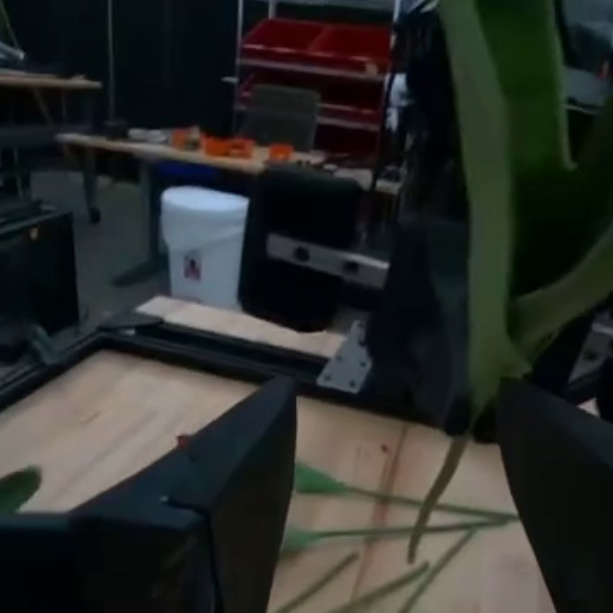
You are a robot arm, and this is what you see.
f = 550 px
<question>Gripper-to-green stem near (344, 562) alignment offset, please. Use centimetres.</question>
<answer>Left by 1.8 cm, down by 27.1 cm</answer>
<question>Looking down the gripper's axis, how far ahead of the tips is the green stem near (344, 562) in centimetres?</question>
<answer>23.6 cm</answer>
